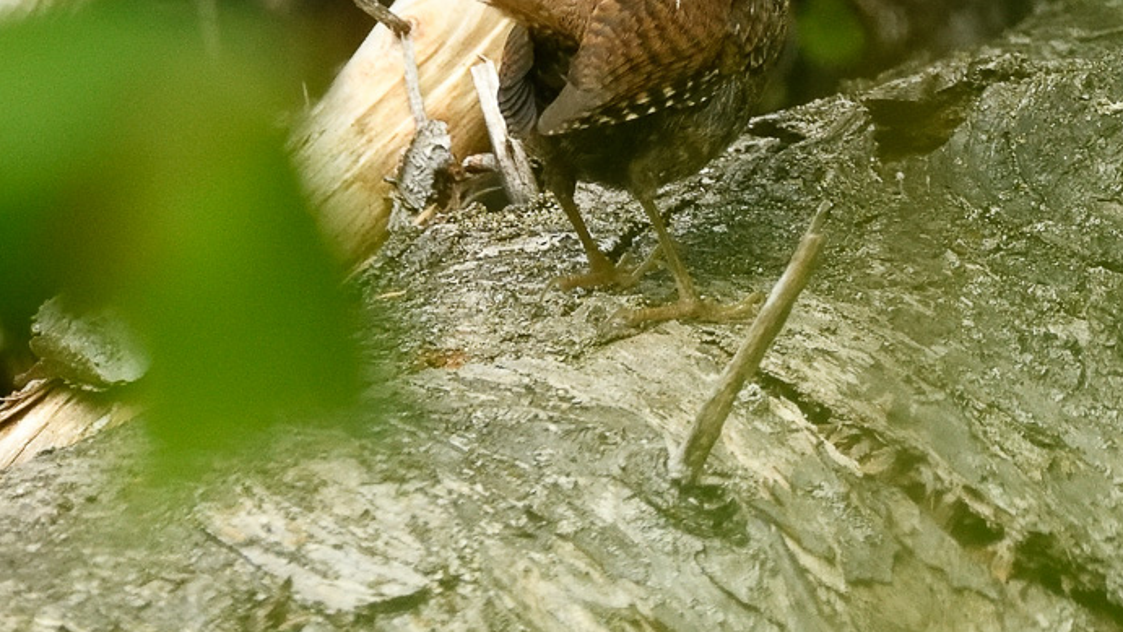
The span of the wood splinter near <750, 356> along its longest direction is 6.3 centimetres.
The wood splinter near <750, 356> sits 50.6 centimetres from the camera.
The real width of the wood splinter near <750, 356> is roughly 0.6 centimetres.
